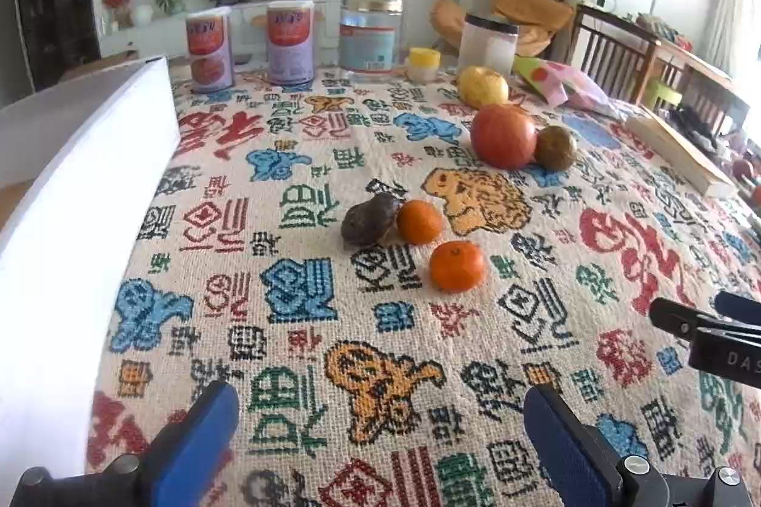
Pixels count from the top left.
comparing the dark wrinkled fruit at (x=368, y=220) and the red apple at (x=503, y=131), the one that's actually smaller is the dark wrinkled fruit.
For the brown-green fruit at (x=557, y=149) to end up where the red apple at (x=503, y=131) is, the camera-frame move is 0.062m to the left, 0.007m up and 0.015m back.
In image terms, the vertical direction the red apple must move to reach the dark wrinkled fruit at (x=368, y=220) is down.
